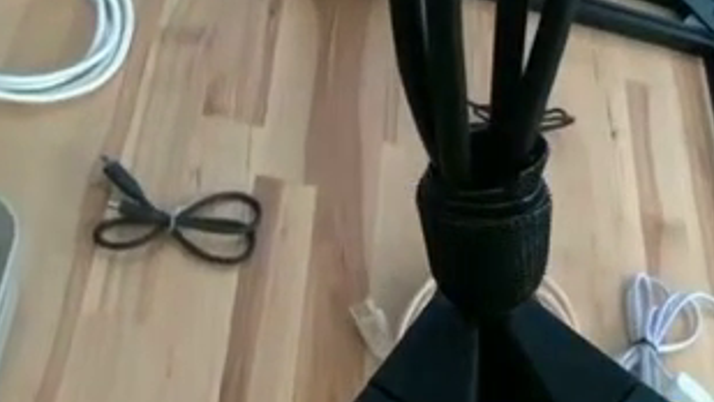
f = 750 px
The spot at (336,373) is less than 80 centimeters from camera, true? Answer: yes
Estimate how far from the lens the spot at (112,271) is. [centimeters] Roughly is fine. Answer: The depth is 48 centimeters.
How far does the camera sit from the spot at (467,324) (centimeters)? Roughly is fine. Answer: Maybe 9 centimeters.
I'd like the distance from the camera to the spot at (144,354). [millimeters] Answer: The spot at (144,354) sits about 462 millimeters away.
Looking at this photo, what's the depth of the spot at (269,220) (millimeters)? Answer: 522 millimeters from the camera.
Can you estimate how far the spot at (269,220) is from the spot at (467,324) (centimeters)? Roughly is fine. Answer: I get 44 centimeters.
